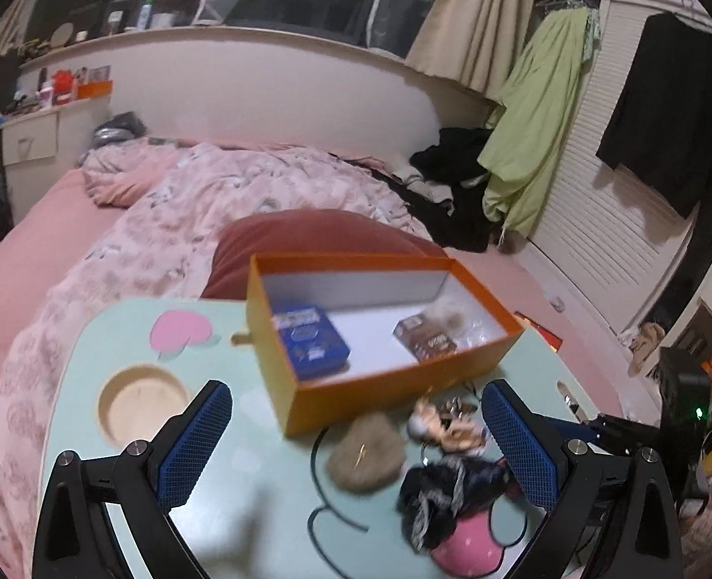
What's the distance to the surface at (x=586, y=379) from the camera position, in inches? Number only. 23.5
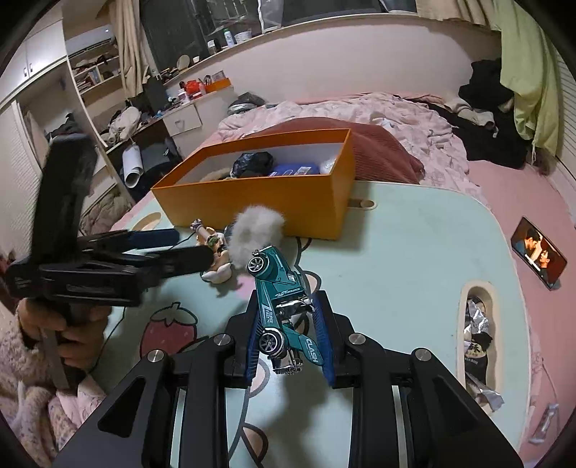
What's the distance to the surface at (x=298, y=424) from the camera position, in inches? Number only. 3.8
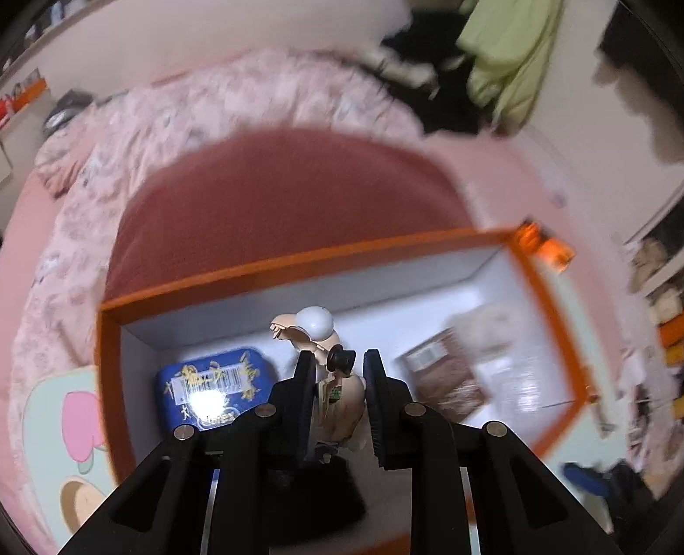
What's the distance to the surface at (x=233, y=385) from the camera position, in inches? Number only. 4.6
